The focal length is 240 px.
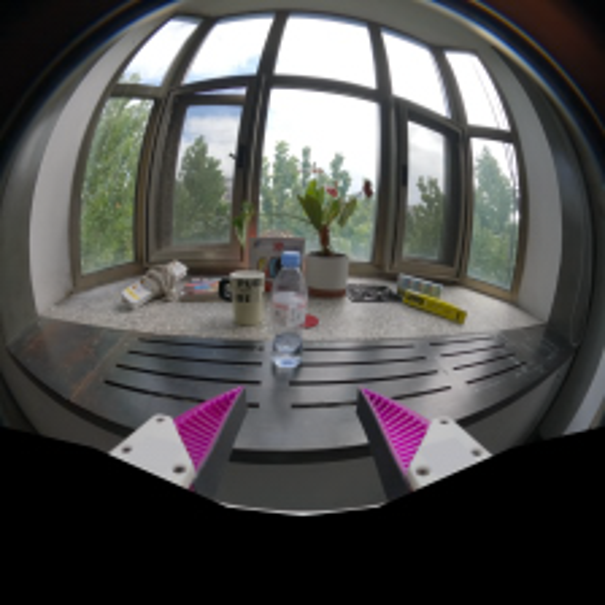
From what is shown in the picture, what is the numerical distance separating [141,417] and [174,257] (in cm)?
99.1

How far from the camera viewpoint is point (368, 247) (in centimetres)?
126.4

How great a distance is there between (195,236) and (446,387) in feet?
4.100

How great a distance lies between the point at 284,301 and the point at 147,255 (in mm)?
1068

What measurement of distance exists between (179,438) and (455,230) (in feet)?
5.250

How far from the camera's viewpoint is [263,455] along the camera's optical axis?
26.6 centimetres

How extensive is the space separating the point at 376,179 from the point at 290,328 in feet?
3.629

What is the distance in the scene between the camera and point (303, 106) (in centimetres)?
95.2

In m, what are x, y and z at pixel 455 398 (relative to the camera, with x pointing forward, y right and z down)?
(0.353, 0.291, 0.185)

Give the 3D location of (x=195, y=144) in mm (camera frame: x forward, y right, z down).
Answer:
(953, -573, -841)

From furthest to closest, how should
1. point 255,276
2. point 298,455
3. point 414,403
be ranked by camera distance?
point 255,276, point 414,403, point 298,455

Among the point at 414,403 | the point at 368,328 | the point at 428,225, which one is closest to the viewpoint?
the point at 414,403

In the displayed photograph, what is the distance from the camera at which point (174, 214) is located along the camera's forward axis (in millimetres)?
1072

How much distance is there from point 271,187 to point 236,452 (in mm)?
1151

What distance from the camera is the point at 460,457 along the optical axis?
0.059m

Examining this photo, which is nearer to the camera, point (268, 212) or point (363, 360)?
point (363, 360)

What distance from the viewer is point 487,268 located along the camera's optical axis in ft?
3.864

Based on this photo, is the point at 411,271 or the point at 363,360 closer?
the point at 363,360

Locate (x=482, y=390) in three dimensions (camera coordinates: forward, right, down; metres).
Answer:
(0.362, 0.380, 0.188)

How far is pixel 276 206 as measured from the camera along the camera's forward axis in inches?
44.82

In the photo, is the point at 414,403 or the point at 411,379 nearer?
the point at 414,403

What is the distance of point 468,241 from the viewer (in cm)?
120.3

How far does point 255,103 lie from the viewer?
841 mm
